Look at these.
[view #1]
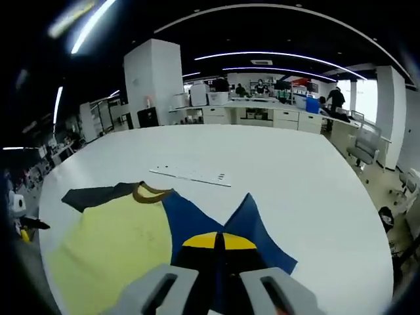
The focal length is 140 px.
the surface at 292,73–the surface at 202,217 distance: 23 feet
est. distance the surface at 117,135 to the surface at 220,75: 18 feet
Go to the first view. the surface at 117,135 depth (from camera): 4 feet
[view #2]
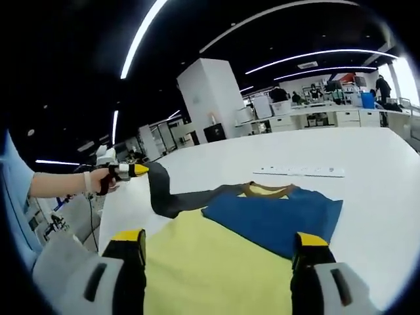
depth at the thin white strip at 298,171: 1 foot
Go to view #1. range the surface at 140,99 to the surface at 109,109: 11 feet
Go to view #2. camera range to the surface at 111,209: 2 feet
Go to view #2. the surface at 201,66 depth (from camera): 8 feet
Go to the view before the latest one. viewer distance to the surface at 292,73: 15 feet
